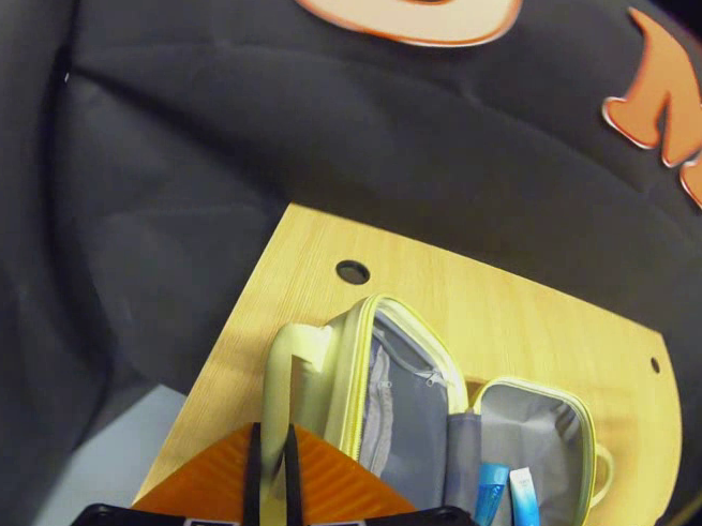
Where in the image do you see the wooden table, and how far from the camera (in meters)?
(513, 331), 0.577 meters

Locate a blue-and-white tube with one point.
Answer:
(523, 504)

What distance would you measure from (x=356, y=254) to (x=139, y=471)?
3.211 ft

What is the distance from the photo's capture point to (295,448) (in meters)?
0.116

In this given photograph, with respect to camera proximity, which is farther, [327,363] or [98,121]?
[98,121]

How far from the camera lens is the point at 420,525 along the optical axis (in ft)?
0.206

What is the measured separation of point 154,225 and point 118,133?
0.222 metres

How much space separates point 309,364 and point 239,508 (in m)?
0.125

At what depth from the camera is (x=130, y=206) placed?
1.759 feet

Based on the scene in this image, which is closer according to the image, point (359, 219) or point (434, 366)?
point (434, 366)

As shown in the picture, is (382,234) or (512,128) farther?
(382,234)

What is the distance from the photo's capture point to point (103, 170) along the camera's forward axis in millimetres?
457

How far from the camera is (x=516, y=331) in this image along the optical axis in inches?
22.79

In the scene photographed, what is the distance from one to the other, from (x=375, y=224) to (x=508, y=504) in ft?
1.904

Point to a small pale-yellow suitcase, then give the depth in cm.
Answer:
[344,372], 18.7 cm

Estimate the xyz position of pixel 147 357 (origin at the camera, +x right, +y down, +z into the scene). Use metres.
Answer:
(-0.507, 0.272, 0.724)

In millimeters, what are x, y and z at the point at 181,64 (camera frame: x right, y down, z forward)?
(-231, -351, 392)

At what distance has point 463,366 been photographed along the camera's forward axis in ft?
1.584

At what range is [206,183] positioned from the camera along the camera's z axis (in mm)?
586

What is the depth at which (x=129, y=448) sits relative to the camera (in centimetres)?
75.1
